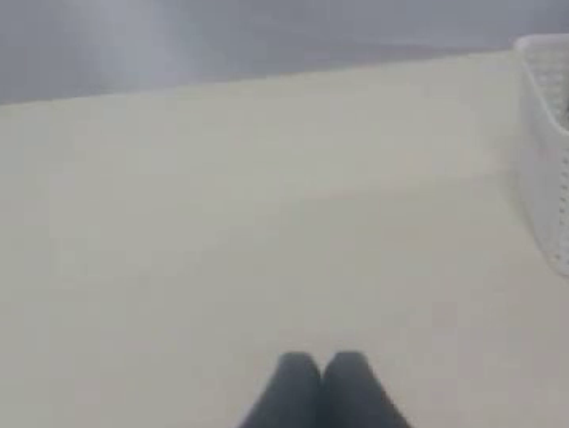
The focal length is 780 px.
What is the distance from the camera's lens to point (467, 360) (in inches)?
15.12

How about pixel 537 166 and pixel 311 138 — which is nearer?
pixel 537 166

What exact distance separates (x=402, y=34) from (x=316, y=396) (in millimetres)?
671

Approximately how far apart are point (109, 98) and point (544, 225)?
40.1cm

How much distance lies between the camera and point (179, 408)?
37.1cm

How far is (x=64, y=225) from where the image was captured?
51.6 cm

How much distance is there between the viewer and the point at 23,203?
543 millimetres

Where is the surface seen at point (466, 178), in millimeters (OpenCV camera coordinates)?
(125, -25, 535)

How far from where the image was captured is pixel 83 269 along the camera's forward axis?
0.473m

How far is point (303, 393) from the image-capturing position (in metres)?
0.101

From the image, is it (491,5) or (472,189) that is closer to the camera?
(472,189)

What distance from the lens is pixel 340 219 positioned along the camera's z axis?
50.0cm

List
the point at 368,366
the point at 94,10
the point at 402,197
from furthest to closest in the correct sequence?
1. the point at 94,10
2. the point at 402,197
3. the point at 368,366

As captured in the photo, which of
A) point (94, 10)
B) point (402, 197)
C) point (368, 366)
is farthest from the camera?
point (94, 10)

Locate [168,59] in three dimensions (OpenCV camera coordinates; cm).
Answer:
(-10.3, -13.7, 70.7)

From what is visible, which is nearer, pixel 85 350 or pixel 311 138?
pixel 85 350

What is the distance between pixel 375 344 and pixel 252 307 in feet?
0.241

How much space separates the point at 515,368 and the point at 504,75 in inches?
14.73

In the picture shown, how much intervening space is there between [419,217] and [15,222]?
0.262m

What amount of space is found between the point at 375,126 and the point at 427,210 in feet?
0.424

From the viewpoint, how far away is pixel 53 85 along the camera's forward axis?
70.1 centimetres

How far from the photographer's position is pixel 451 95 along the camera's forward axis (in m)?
0.656

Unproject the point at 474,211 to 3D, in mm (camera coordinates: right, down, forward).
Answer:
(122, -2, 499)
